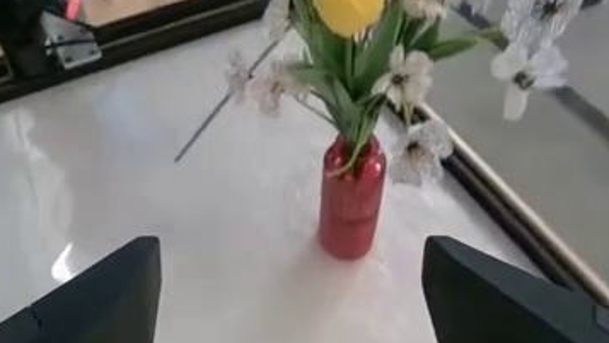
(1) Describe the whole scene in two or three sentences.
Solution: A shiny red vase stands on a glossy white surface, holding a yellow flower, several pale flowers and green leaves. Two dark gripper fingers reach in from the lower left and lower right. Dark rails or frame edges run along the top left and the right side of the surface.
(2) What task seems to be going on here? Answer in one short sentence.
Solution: The gripper seems to be approaching the vase or its flowers, perhaps to pick something up or arrange them.
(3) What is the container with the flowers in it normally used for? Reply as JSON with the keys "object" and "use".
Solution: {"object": "vase", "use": "holding and displaying flowers"}
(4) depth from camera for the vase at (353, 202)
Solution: 464 mm from the camera.
